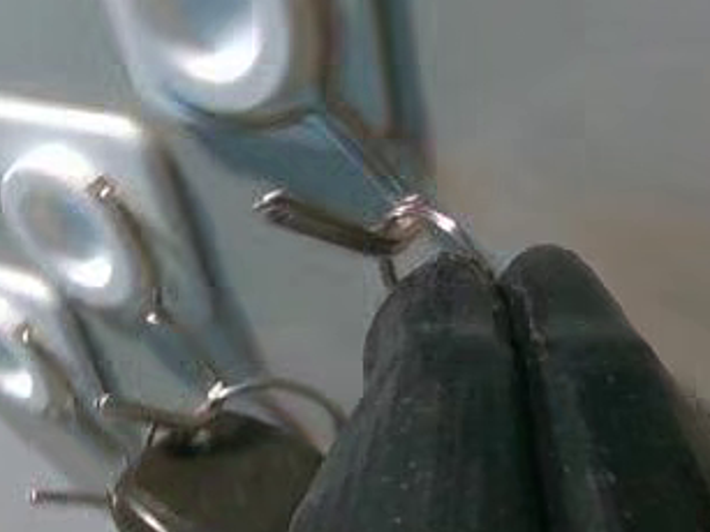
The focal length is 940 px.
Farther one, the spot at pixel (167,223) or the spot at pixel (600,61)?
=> the spot at pixel (167,223)
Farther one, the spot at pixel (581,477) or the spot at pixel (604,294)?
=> the spot at pixel (604,294)
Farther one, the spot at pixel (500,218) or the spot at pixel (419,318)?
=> the spot at pixel (500,218)
